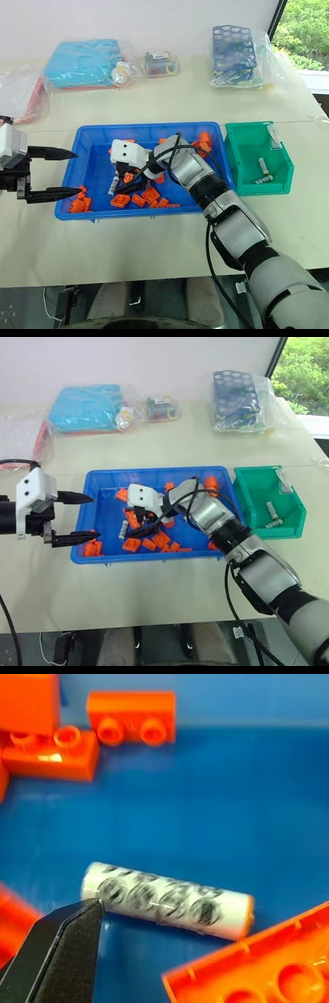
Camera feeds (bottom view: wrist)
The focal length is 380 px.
**Could a parallel gripper set to 3.1 cm close around the silver battery at (165, 902)?
A: Yes
B: No**
A

**Can u tell how long the silver battery at (165, 902) is
A: 9.3 cm
B: 5.0 cm**
B

